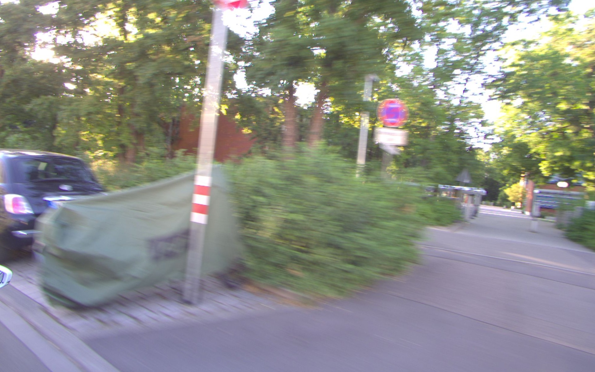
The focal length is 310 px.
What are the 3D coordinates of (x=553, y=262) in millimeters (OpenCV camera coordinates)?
(6675, 1710, 8007)

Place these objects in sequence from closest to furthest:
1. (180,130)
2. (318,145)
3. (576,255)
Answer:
(318,145)
(576,255)
(180,130)

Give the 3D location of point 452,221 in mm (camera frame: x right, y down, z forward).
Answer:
(8218, 1379, 16322)

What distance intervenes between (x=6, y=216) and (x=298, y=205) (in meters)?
3.77

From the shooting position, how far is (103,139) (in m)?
10.2

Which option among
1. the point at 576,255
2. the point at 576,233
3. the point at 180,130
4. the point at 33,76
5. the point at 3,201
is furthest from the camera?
the point at 180,130

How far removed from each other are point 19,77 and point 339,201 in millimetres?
16776

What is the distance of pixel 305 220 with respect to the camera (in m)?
4.10

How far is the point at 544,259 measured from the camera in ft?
27.1

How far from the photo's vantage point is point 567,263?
7991 mm

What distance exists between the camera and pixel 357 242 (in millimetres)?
4258

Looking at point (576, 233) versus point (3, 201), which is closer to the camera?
point (3, 201)

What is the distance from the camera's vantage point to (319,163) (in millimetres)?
5037

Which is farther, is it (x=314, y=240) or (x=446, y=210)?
(x=446, y=210)

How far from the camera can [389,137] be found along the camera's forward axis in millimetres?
6713

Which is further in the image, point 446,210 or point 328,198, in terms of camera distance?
point 446,210

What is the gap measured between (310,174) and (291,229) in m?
1.07

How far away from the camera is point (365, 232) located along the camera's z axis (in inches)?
188

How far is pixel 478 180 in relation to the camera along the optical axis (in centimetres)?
1871

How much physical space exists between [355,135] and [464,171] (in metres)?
6.61

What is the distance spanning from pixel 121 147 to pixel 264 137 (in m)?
12.4

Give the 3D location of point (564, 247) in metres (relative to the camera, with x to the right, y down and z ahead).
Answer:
(10.23, 1.97, 11.80)

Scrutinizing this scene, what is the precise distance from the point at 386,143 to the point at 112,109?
29.1ft
